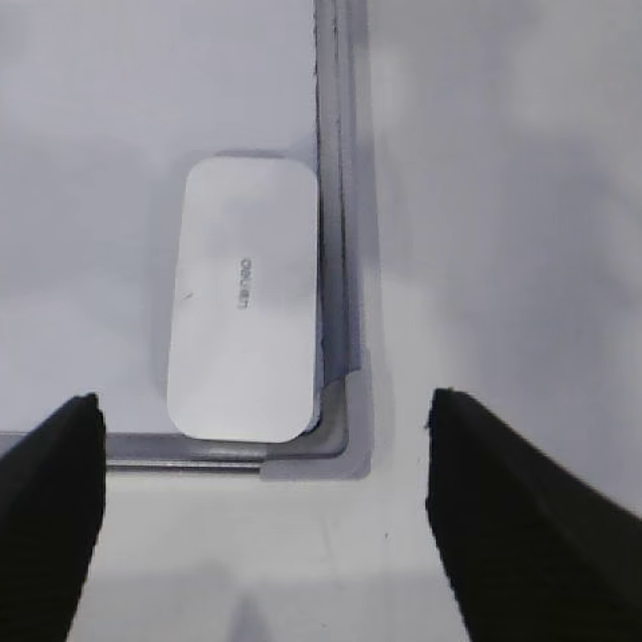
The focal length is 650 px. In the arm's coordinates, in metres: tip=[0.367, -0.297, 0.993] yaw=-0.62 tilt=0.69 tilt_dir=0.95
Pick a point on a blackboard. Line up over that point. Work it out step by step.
Blackboard: pixel (39, 201)
Going straight down, the gripper lands at: (254, 455)
Error right in the image ≈ -0.108 m
Error up in the image ≈ 0.127 m
Image right, in the arm's axes = (cos(yaw), sin(yaw)) = (cos(-0.62), sin(-0.62)) = (0.814, -0.581)
Image up, in the arm's axes = (-sin(yaw), cos(yaw)) = (0.581, 0.814)
Move = error right · image right + error up · image up = -0.108 · (0.814, -0.581) + 0.127 · (0.581, 0.814) = (-0.014, 0.166) m
Target = tip + move = (0.367, -0.297) + (-0.014, 0.166) = (0.353, -0.131) m
Length of the move = √((-0.014)² + 0.166²) = 0.167 m
Lined up before the move (within 0.02 m)? 0.167 ≥ 0.02, so no
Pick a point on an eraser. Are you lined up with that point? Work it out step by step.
Eraser: pixel (244, 314)
Going straight down, the gripper lands at: (254, 455)
Error right in the image ≈ -0.005 m
Error up in the image ≈ 0.057 m
Image right, in the arm's axes = (cos(yaw), sin(yaw)) = (cos(-0.62), sin(-0.62)) = (0.814, -0.581)
Image up, in the arm's axes = (-sin(yaw), cos(yaw)) = (0.581, 0.814)
Move = error right · image right + error up · image up = -0.005 · (0.814, -0.581) + 0.057 · (0.581, 0.814) = (0.029, 0.049) m
Target = tip + move = (0.367, -0.297) + (0.029, 0.049) = (0.396, -0.248) m
Length of the move = √(0.029² + 0.049²) = 0.057 m
Lined up (within 0.02 m)? 0.057 ≥ 0.02, so no
